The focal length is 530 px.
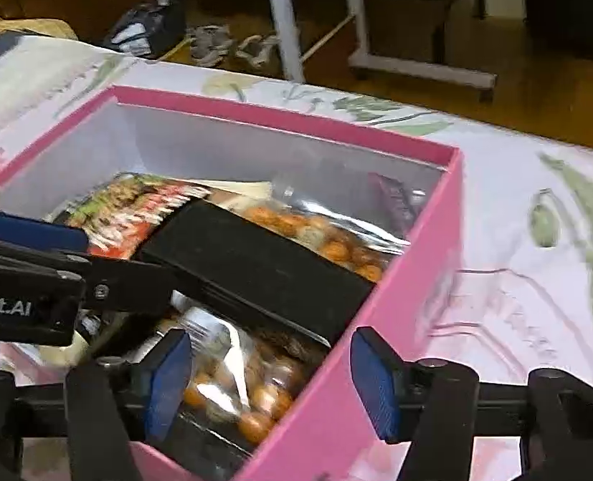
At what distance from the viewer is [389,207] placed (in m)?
0.324

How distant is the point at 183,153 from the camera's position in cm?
41.4

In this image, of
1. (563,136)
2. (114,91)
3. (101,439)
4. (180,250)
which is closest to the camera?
(101,439)

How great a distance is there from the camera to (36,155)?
1.194 ft

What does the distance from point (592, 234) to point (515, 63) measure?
1167mm

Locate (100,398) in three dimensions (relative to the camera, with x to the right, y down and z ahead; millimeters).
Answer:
(-33, 27, 84)

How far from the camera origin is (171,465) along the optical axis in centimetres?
17.1

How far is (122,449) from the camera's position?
6.8cm

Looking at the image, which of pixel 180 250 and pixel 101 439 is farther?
pixel 180 250

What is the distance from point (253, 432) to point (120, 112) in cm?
29.6

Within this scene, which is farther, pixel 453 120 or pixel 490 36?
pixel 490 36

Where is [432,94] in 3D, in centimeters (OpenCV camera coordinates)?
(34.2, -36.3, 127.5)

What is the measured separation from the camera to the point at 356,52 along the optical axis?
4.367 feet

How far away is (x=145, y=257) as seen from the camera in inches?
10.24

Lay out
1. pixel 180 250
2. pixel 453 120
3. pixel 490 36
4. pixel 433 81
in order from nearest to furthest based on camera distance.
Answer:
pixel 180 250
pixel 453 120
pixel 433 81
pixel 490 36

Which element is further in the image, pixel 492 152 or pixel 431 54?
pixel 431 54

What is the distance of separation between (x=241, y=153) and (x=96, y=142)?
0.426 ft

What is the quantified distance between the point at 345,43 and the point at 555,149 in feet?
3.263

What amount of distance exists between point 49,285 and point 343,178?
0.231 meters

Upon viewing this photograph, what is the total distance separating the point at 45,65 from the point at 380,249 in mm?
703

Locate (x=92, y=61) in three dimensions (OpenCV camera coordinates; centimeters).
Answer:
(-31.4, -27.7, 75.1)

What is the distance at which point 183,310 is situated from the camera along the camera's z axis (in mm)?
257

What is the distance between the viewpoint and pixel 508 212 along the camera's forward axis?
373mm
